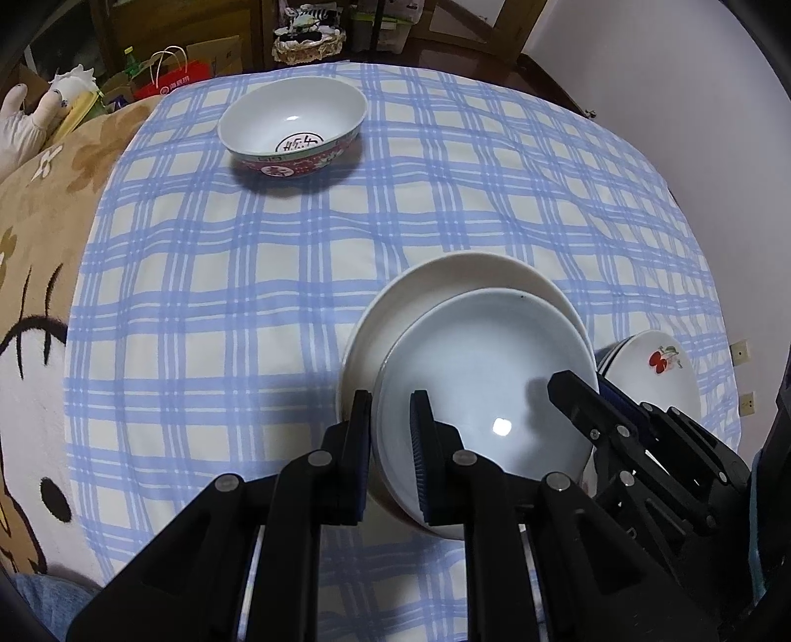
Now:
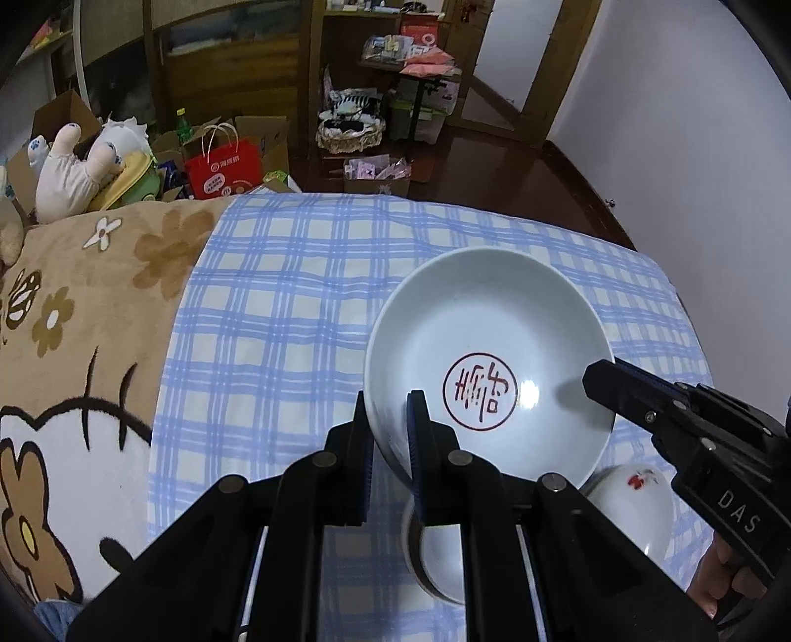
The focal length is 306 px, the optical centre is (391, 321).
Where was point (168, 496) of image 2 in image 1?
[80, 403]
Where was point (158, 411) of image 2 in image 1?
[75, 302]
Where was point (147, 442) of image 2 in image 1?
[63, 342]
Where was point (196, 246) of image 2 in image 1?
[129, 137]
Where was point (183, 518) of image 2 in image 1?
on the gripper
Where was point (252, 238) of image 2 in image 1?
[186, 114]
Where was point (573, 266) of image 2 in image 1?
[552, 126]
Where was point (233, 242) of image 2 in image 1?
[166, 122]
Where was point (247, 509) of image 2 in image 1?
on the gripper
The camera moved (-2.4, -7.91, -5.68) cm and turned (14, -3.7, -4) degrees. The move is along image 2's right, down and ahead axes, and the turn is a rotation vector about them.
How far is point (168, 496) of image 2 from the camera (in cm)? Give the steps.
In image 1: (80, 403)
Lens distortion: too large to triangulate
Depth ≈ 18.0 cm
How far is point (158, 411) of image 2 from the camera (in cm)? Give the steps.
In image 1: (75, 302)
Lens distortion: too large to triangulate
Depth ≈ 21.7 cm
